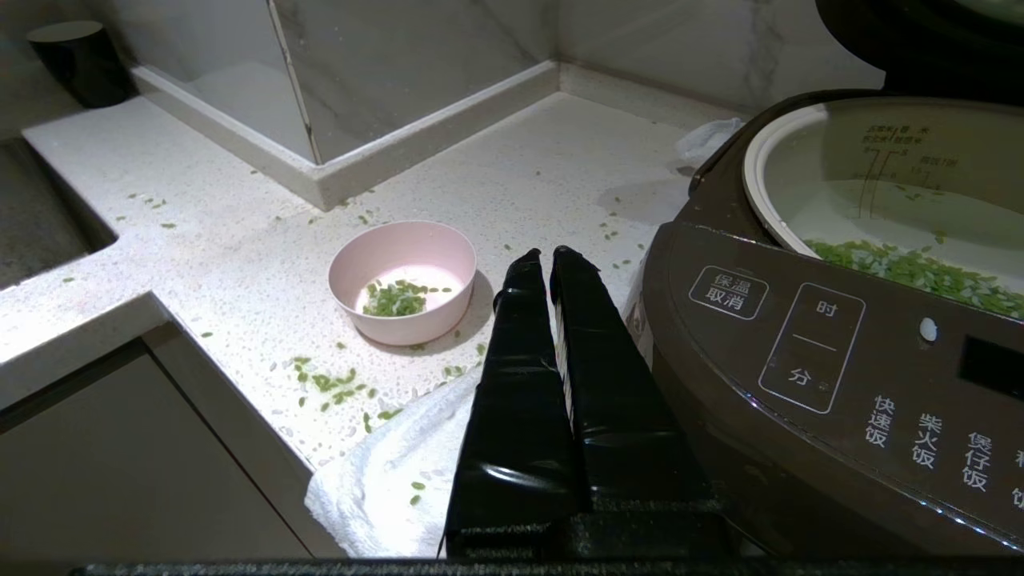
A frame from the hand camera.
**Question:** Any idea how wide the bowl at (414, 250) is?
[A] 54 millimeters [B] 79 millimeters [C] 169 millimeters [D] 116 millimeters
**Answer:** [D] 116 millimeters

